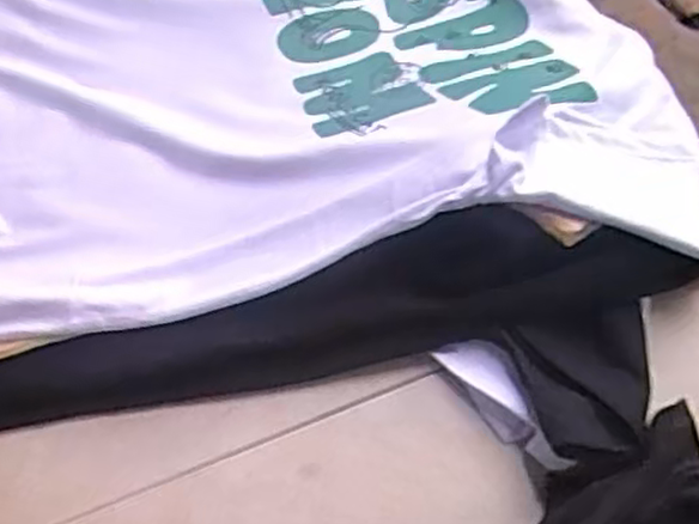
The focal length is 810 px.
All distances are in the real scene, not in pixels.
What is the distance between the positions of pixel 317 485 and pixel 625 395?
0.206m

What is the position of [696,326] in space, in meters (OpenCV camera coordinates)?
(0.239, 0.043, 0.605)

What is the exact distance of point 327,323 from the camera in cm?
57.4

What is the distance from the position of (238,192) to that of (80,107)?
0.175 metres

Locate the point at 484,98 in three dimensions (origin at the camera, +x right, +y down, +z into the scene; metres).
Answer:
(0.105, -0.130, 0.650)

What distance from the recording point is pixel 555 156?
0.593 m

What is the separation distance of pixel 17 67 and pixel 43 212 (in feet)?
0.594

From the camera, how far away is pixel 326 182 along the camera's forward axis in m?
0.621

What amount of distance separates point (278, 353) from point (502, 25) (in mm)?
365

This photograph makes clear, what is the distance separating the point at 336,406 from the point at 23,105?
1.236 ft

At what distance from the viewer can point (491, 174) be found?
57.1cm

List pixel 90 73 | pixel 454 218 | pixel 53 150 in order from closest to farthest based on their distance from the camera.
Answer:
pixel 454 218
pixel 53 150
pixel 90 73

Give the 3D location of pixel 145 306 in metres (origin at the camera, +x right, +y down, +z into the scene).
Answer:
(-0.146, 0.032, 0.565)

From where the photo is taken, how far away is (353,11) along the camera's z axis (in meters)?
0.747

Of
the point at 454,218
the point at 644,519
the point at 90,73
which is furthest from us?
the point at 90,73

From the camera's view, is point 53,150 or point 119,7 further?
point 119,7

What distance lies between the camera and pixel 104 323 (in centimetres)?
55.9

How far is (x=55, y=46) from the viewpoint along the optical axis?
0.730 metres

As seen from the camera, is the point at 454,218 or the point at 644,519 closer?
the point at 644,519

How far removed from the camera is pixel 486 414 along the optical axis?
560 millimetres

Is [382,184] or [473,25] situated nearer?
[382,184]

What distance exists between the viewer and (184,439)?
1.825 ft

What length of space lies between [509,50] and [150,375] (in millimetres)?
401
